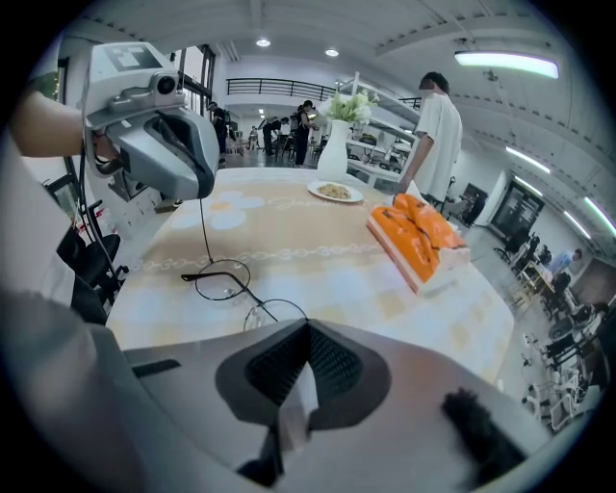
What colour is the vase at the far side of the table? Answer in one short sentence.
The vase is white.
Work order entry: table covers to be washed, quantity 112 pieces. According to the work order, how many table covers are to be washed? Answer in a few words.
112 pieces
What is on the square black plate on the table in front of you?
The plate is round and white; it holds some food.
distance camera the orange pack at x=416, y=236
0.164 m.
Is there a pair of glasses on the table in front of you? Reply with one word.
Yes
